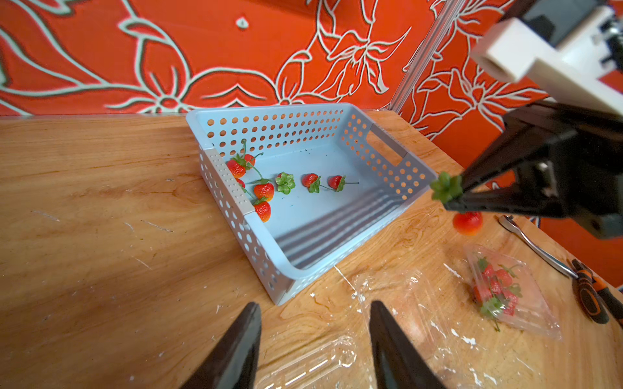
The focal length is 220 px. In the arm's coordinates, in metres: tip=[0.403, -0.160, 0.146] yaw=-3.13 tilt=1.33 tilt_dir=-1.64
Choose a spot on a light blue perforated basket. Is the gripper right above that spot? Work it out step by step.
Light blue perforated basket: at (310, 138)
Spot straight below the gripper: (267, 376)
Error right in the image ≈ 0.022 m
Error up in the image ≈ 0.310 m
Image right, in the arm's axes = (cos(yaw), sin(yaw)) = (cos(-3.13), sin(-3.13)) = (-1.000, -0.012)
Image up, in the arm's axes = (-sin(yaw), cos(yaw)) = (0.012, -1.000)
Move = error right × image right + error up × image up = 0.022 × (-1.000, -0.012) + 0.310 × (0.012, -1.000) = (-0.018, -0.310) m
Target = tip + move = (0.403, -0.160) + (-0.018, -0.310) = (0.385, -0.470) m
Distance to move = √((-0.018)² + (-0.310)²) = 0.311 m
Lined up (within 0.02 m)? 0.311 ≥ 0.02, so no
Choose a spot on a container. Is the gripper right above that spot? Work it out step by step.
Container: at (507, 292)
Spot straight below the gripper: (267, 376)
Error right in the image ≈ 0.295 m
Error up in the image ≈ 0.091 m
Image right, in the arm's axes = (cos(yaw), sin(yaw)) = (cos(-3.13), sin(-3.13)) = (-1.000, -0.012)
Image up, in the arm's axes = (-sin(yaw), cos(yaw)) = (0.012, -1.000)
Move = error right × image right + error up × image up = 0.295 × (-1.000, -0.012) + 0.091 × (0.012, -1.000) = (-0.294, -0.095) m
Target = tip + move = (0.403, -0.160) + (-0.294, -0.095) = (0.109, -0.255) m
Distance to move = √((-0.294)² + (-0.095)²) = 0.309 m
Lined up (within 0.02 m)? 0.309 ≥ 0.02, so no
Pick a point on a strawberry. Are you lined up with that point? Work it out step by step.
Strawberry: at (262, 207)
Spot straight below the gripper: (267, 376)
Error right in the image ≈ -0.032 m
Error up in the image ≈ 0.146 m
Image right, in the arm's axes = (cos(yaw), sin(yaw)) = (cos(-3.13), sin(-3.13)) = (-1.000, -0.012)
Image up, in the arm's axes = (-sin(yaw), cos(yaw)) = (0.012, -1.000)
Move = error right × image right + error up × image up = -0.032 × (-1.000, -0.012) + 0.146 × (0.012, -1.000) = (0.034, -0.146) m
Target = tip + move = (0.403, -0.160) + (0.034, -0.146) = (0.437, -0.306) m
Distance to move = √(0.034² + (-0.146)²) = 0.150 m
Lined up (within 0.02 m)? 0.150 ≥ 0.02, so no
